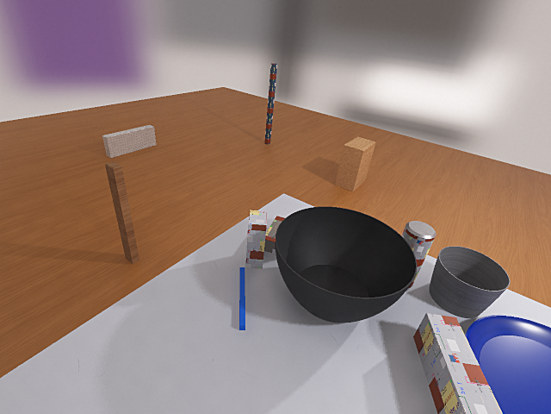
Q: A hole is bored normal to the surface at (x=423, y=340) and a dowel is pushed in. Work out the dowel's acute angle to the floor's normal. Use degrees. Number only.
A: 90
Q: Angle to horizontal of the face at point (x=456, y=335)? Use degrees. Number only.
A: 0
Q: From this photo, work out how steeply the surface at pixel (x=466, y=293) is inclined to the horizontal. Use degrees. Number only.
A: 84
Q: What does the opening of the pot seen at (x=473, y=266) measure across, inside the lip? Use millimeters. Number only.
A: 114
